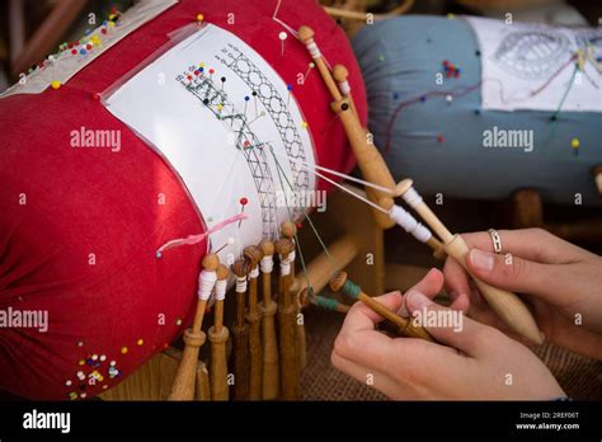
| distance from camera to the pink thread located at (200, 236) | 19.7 inches |
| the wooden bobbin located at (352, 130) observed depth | 23.2 inches |
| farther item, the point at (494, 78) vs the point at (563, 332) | the point at (494, 78) |
